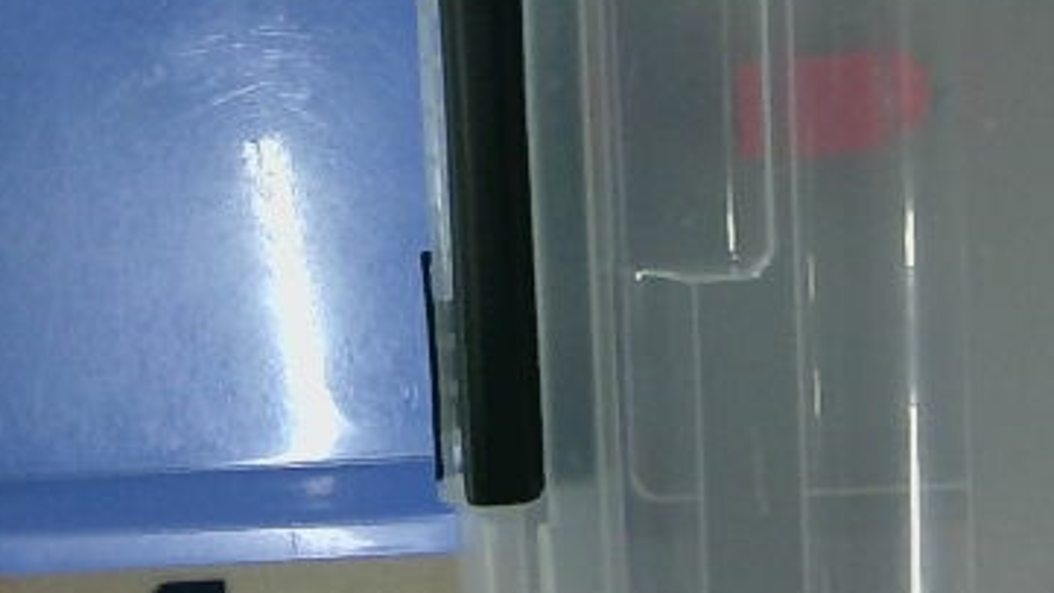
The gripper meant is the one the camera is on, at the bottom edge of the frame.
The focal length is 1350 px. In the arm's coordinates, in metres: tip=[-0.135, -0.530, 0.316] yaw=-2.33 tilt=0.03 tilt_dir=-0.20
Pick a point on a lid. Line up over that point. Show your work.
Lid: pixel (68, 10)
Spot straight below the gripper: (598, 199)
Error right in the picture ≈ -0.183 m
Error up in the picture ≈ 0.068 m
Picture right, in the arm's axes = (cos(yaw), sin(yaw)) = (cos(-2.33), sin(-2.33)) = (-0.688, -0.725)
Picture up, in the arm's axes = (-sin(yaw), cos(yaw)) = (0.725, -0.688)
Move = error right × picture right + error up × picture up = -0.183 × (-0.688, -0.725) + 0.068 × (0.725, -0.688) = (0.175, 0.086) m
New position = tip + move = (-0.135, -0.530) + (0.175, 0.086) = (0.040, -0.444) m
Length of the move = √(0.175² + 0.086²) = 0.195 m
Already lined up (within 0.02 m)? 0.195 ≥ 0.02, so no
